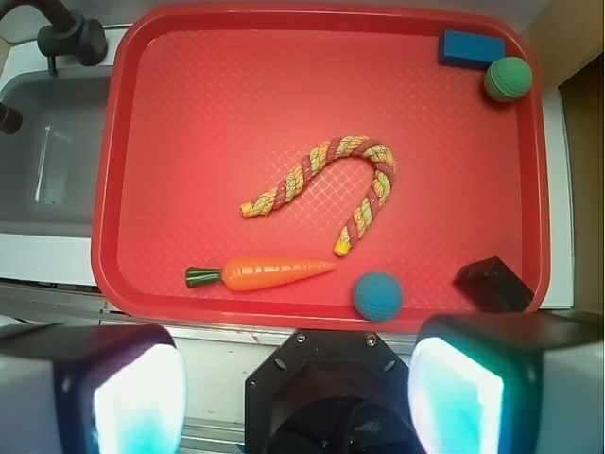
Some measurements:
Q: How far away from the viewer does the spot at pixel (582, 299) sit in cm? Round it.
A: 28 centimetres
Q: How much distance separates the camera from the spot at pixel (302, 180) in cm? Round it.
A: 29 centimetres
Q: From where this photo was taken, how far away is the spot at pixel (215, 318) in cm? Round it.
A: 28 centimetres
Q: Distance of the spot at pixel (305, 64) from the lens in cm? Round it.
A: 31 centimetres
